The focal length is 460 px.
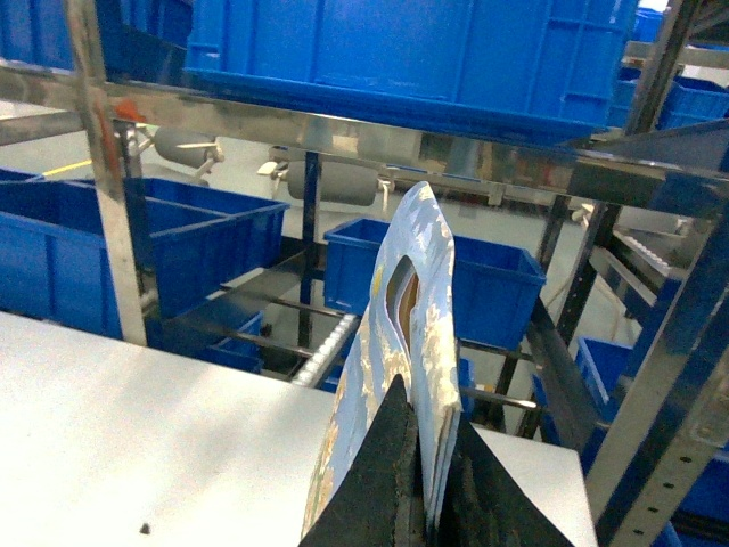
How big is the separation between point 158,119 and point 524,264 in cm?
82.4

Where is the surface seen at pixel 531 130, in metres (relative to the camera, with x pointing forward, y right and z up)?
(0.408, 0.140, 0.138)

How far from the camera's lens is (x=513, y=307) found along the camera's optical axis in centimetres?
92.3

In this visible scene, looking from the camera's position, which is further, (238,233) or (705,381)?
(238,233)

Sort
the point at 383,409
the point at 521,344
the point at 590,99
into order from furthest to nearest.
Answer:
the point at 521,344
the point at 590,99
the point at 383,409

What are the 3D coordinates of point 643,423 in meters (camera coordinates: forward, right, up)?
(0.526, 0.309, -0.159)

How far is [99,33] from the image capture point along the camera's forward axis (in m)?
0.46

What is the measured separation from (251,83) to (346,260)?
558 millimetres

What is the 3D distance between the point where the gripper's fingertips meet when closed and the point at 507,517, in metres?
0.04

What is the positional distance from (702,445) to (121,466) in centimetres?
63.9

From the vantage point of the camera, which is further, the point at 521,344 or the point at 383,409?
the point at 521,344

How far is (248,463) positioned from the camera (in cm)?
49.6

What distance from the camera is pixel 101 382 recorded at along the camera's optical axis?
0.58 m

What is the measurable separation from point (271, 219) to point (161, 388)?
67.3 centimetres

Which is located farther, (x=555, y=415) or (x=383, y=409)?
(x=555, y=415)

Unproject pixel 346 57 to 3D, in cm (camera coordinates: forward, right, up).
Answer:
(40.6, -2.4, 20.3)

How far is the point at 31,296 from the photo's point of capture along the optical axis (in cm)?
74.0

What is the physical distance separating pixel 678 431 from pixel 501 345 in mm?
449

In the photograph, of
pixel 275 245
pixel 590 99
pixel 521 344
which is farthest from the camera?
pixel 275 245

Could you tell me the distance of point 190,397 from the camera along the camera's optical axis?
57.3 centimetres

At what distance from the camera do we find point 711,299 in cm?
43.5

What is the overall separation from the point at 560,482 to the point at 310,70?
52.5 cm

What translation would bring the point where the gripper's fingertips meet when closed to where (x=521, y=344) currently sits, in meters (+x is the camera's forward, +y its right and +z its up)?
(0.873, 0.303, -0.104)

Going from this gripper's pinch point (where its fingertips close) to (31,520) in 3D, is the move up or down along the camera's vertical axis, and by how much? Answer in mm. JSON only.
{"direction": "down", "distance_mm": 193}

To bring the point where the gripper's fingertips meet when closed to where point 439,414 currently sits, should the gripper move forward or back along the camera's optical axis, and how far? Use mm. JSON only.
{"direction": "back", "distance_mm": 27}

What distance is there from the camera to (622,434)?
545 mm

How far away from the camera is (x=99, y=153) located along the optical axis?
20.31 inches
